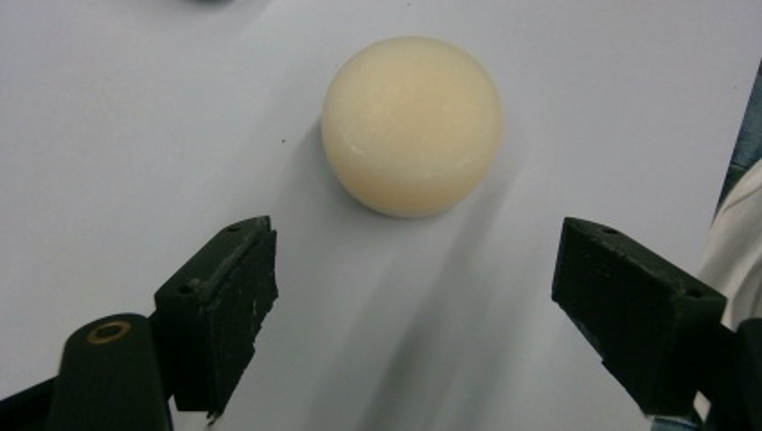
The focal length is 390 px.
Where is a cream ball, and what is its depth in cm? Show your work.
Location: (412, 126)
Edges: (320, 126), (502, 126)
Size in the image = 502 - 320 = 182 px
Real size ≈ 6.4 cm
Depth = focal length × real size / size in the image = 390 × 6.4 / 182 = 13.7 cm
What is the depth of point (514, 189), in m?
0.165
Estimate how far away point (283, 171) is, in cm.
17.1
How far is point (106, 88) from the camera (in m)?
0.187
